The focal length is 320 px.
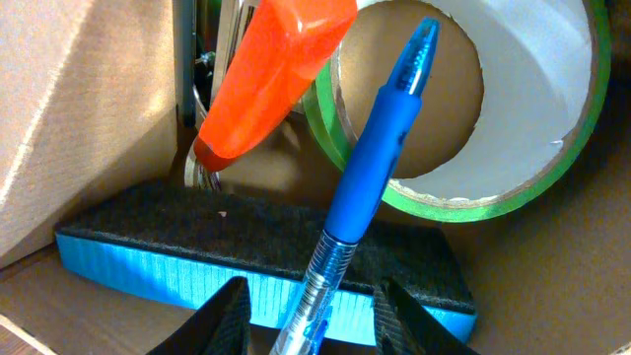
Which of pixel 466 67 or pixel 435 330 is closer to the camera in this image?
pixel 435 330

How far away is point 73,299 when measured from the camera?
0.110 m

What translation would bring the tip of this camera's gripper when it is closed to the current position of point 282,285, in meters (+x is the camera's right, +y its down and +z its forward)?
(-0.010, 0.001, 0.008)

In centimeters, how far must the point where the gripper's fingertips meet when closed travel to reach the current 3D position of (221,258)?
3.3

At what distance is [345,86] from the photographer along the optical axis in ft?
0.501

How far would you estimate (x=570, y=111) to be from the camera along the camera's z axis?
3.90 inches

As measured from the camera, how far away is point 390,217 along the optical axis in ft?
0.502

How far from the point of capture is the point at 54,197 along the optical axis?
9.8cm

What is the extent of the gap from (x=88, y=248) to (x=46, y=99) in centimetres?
6.1

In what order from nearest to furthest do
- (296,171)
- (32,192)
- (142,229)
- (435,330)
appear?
(435,330) → (32,192) → (142,229) → (296,171)

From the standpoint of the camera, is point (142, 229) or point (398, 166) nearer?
point (142, 229)

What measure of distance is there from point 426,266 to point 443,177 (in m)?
0.039

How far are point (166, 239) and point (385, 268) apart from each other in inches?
3.01

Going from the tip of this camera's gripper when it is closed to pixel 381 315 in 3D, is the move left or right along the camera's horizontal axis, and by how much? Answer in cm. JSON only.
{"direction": "right", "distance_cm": 1.9}

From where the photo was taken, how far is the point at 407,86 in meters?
0.074

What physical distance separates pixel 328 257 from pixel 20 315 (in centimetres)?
9.7

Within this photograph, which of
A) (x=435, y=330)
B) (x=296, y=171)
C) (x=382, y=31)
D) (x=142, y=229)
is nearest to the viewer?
(x=435, y=330)

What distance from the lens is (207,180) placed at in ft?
0.526

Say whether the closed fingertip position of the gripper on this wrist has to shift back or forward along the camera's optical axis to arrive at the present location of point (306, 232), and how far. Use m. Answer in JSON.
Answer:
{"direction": "forward", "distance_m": 0.029}

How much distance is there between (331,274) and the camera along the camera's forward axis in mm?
91

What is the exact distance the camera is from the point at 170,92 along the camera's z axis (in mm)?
112

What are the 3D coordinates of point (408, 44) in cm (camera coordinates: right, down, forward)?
(2.2, -3.1, 7.5)

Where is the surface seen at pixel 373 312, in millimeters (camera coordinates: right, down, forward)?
(18, 43, 101)

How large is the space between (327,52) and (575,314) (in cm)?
9.1

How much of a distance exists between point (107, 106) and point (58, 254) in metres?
0.066

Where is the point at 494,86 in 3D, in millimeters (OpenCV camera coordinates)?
(77, -40, 137)

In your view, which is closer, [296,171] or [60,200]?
[60,200]
